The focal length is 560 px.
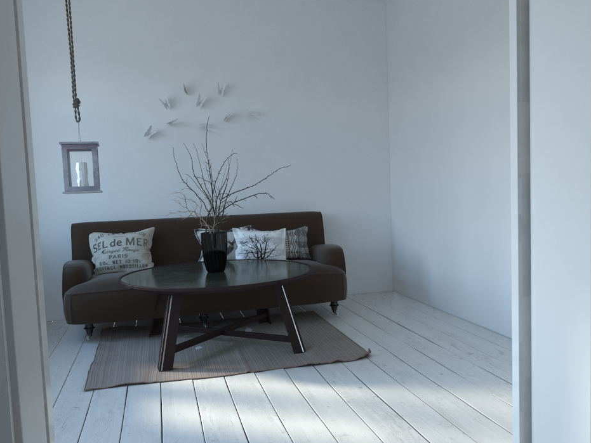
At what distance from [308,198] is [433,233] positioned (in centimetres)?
124

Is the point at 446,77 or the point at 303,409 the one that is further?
the point at 446,77

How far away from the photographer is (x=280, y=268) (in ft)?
12.7

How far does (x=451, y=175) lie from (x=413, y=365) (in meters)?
1.74

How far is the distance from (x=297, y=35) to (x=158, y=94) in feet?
4.52

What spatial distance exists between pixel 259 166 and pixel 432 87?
167 centimetres

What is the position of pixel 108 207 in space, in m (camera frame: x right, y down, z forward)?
(-1.61, -0.12, 4.88)

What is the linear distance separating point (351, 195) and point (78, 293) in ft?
8.65

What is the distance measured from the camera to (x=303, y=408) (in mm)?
2664

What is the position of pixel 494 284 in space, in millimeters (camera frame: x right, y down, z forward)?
(1378, 437, 3868)

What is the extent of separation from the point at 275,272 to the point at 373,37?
2824mm

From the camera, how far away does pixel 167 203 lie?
500 cm

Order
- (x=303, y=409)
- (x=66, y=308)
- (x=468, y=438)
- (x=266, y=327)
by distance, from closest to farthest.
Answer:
1. (x=468, y=438)
2. (x=303, y=409)
3. (x=66, y=308)
4. (x=266, y=327)

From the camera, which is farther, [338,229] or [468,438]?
[338,229]

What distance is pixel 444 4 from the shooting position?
4.36 m

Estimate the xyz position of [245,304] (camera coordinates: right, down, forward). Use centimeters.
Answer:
(-38, 63, 421)

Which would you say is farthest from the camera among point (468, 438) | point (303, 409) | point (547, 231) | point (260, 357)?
point (260, 357)

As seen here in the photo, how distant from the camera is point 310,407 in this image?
2.68m

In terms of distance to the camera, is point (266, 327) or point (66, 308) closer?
point (66, 308)

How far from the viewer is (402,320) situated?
430 centimetres

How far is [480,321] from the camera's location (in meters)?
4.07

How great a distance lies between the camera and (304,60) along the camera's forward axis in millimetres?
5241

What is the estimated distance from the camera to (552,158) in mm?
1475
